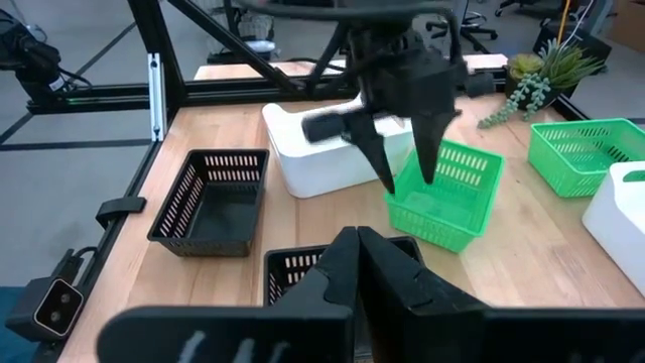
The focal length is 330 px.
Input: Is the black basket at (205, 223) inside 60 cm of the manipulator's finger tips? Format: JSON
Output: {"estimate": true}
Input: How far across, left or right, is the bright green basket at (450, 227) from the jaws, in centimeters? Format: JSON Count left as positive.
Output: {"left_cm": -12.4}
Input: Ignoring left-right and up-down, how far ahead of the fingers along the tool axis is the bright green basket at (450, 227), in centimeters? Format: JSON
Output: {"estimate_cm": 21.7}
